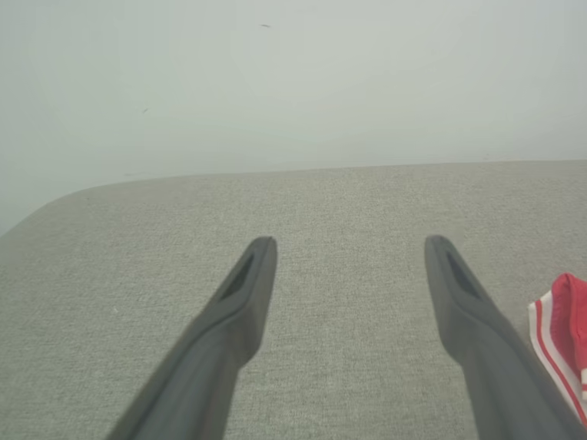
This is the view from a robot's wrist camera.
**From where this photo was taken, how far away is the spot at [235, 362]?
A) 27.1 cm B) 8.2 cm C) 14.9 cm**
B

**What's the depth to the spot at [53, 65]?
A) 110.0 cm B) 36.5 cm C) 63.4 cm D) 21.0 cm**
C

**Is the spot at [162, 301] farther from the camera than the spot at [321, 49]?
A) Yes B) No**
B

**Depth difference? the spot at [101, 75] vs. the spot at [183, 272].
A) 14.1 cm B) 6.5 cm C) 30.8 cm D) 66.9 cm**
C

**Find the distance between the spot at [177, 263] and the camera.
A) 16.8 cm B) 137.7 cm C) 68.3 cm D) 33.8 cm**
D

